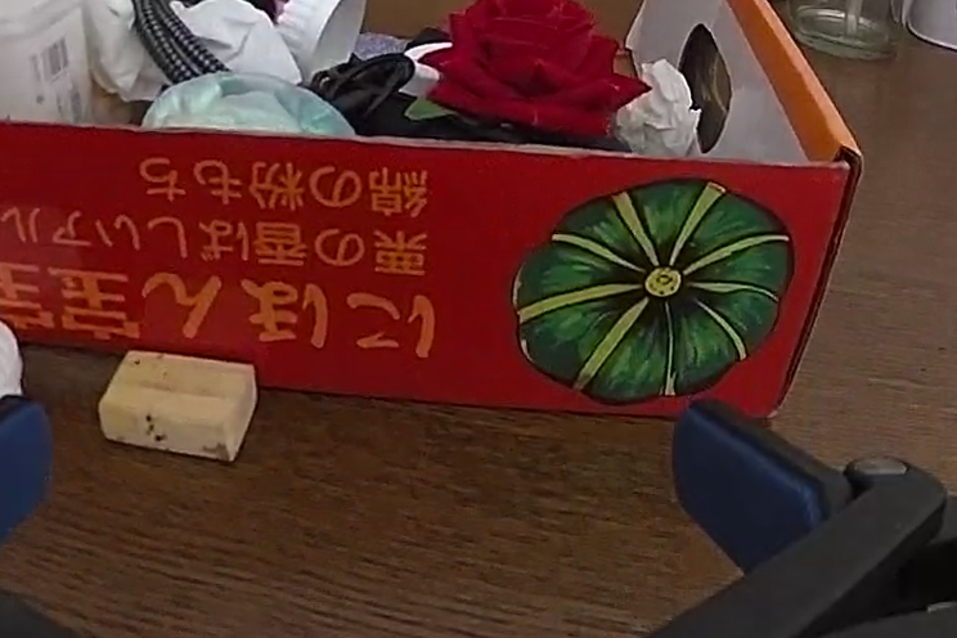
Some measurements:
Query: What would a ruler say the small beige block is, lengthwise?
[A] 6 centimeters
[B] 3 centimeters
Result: [B]
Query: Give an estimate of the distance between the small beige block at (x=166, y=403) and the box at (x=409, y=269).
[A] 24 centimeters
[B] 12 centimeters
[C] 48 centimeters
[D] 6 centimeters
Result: [D]
